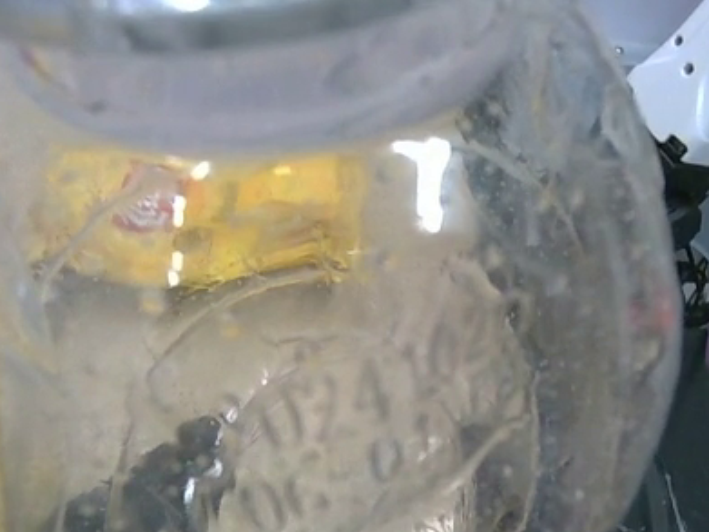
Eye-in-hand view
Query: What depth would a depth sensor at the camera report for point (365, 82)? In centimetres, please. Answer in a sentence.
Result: That's 28cm.
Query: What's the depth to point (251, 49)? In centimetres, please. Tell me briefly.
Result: Depth: 27cm.
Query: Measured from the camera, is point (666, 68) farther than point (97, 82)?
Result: Yes
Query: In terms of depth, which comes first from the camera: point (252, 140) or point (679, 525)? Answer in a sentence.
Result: It looks like point (252, 140) is nearer.
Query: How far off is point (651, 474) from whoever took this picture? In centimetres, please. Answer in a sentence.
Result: It's roughly 43cm from the lens.
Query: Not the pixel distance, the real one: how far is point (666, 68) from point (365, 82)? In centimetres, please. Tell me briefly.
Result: Estimated: 21cm.
